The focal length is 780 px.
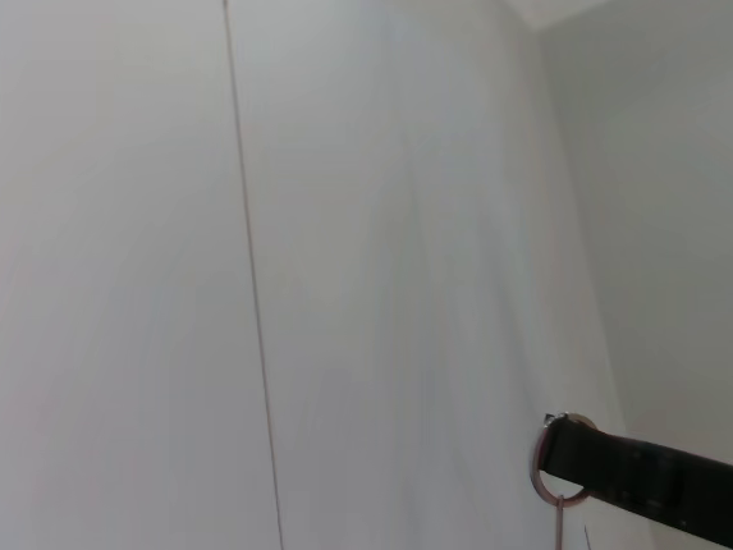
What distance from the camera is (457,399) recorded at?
3.390 ft

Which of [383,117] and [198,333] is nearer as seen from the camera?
[198,333]

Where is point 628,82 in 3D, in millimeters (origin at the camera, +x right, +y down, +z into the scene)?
(590, -435, 1780)

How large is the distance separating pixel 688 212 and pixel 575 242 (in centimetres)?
24.6

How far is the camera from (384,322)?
0.926 meters

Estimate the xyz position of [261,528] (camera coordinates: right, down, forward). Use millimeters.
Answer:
(-90, 217, 668)

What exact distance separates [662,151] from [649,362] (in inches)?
18.19

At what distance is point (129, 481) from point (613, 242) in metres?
1.398

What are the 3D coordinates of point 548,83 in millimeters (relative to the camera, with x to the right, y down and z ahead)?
(428, -453, 1856)

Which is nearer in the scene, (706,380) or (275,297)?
(275,297)

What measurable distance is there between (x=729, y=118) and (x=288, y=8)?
1146 mm

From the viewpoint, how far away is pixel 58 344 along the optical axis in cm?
54.8

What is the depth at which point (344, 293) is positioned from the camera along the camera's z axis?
870 mm

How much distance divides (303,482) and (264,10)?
0.520 m

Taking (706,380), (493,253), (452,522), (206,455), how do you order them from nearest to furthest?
(206,455)
(452,522)
(493,253)
(706,380)

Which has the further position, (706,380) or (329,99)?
(706,380)

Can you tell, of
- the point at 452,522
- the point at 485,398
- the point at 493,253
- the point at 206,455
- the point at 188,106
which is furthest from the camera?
the point at 493,253

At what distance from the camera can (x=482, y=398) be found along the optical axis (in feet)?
3.604

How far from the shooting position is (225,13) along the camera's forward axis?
819mm

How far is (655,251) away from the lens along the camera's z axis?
1.707m

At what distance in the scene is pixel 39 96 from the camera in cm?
58.9

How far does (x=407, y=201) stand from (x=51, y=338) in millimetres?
602

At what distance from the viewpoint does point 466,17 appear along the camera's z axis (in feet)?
4.809
